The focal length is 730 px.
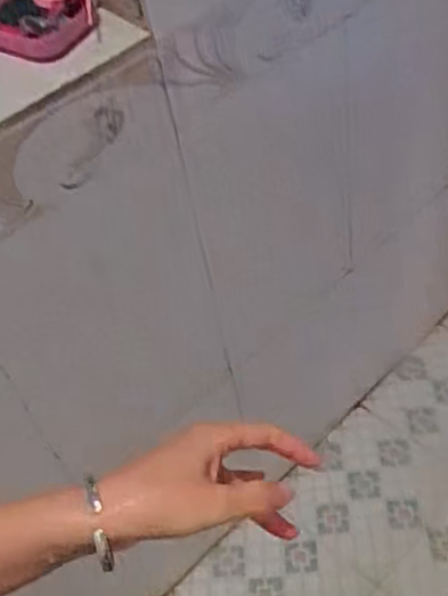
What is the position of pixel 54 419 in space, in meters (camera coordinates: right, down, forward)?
(-0.212, 0.154, 0.920)

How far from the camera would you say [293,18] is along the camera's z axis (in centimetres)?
91.6

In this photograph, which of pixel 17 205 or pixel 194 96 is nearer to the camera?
pixel 17 205

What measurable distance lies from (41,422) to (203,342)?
0.248 m

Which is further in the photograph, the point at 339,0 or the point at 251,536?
the point at 251,536

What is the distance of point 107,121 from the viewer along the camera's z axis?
76.5cm

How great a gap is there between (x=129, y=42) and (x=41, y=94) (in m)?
0.106

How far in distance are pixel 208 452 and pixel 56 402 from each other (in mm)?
545

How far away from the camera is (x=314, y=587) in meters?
1.248

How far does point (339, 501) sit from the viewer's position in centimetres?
136.2

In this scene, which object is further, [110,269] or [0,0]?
[110,269]

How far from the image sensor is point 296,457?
1.486ft

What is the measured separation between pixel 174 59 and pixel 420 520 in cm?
93.5

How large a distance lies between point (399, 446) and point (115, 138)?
0.927 meters

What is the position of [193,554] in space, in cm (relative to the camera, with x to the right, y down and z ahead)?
(-5.6, 46.9, 130.6)

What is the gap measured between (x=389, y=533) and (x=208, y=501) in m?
1.012

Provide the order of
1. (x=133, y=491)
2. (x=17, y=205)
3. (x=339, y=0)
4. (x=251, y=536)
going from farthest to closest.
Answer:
(x=251, y=536), (x=339, y=0), (x=17, y=205), (x=133, y=491)

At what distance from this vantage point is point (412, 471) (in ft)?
4.506

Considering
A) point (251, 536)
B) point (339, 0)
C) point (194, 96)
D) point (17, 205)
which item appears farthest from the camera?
point (251, 536)

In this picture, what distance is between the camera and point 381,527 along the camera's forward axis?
4.318 ft

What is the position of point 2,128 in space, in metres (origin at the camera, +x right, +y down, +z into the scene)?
(-0.202, -0.154, 0.700)

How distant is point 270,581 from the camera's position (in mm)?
1273

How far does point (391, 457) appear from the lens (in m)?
1.414
